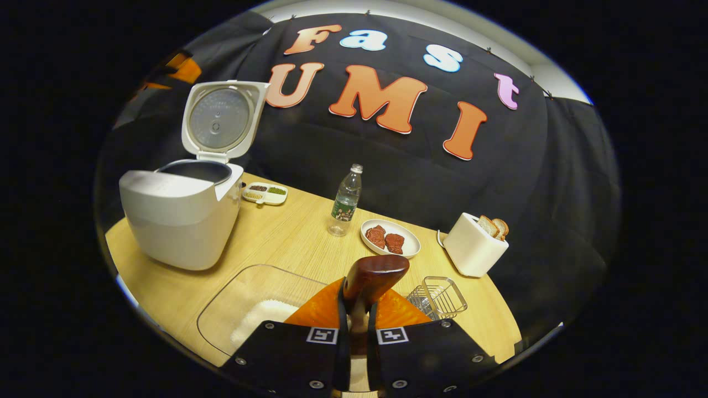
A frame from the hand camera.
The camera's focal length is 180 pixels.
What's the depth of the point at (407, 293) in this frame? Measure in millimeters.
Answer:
334 millimeters
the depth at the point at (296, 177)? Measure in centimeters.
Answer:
81.1 centimeters
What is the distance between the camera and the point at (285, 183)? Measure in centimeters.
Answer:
83.1 centimeters
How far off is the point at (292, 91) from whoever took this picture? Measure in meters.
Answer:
0.635 meters
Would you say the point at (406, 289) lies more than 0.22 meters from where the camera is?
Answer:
yes
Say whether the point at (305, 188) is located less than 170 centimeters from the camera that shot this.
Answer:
yes
